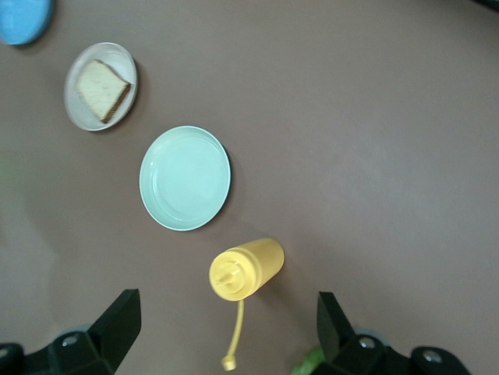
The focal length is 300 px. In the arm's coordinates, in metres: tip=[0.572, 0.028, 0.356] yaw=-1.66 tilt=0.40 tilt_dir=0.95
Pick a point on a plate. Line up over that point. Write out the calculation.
Plate: at (184, 179)
Spot straight below the gripper: (317, 241)
Error right in the image ≈ -0.253 m
Error up in the image ≈ 0.114 m
Image right, in the arm's axes = (cos(yaw), sin(yaw)) = (cos(-1.66), sin(-1.66)) = (-0.089, -0.996)
Image up, in the arm's axes = (-sin(yaw), cos(yaw)) = (0.996, -0.089)
Move = error right × image right + error up × image up = -0.253 × (-0.089, -0.996) + 0.114 × (0.996, -0.089) = (0.136, 0.242) m
New position = tip + move = (0.572, 0.028) + (0.136, 0.242) = (0.708, 0.270) m
Length of the move = √(0.136² + 0.242²) = 0.278 m
Already lined up (within 0.02 m)? 0.278 ≥ 0.02, so no
